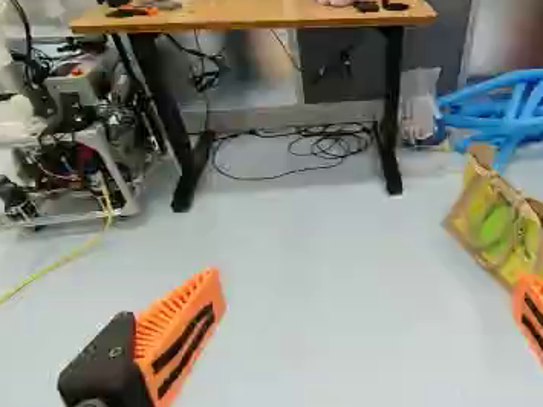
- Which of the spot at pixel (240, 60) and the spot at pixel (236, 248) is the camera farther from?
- the spot at pixel (240, 60)
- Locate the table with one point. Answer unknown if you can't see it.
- (254, 6)
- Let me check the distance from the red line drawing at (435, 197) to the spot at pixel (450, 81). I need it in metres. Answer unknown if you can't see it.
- unknown
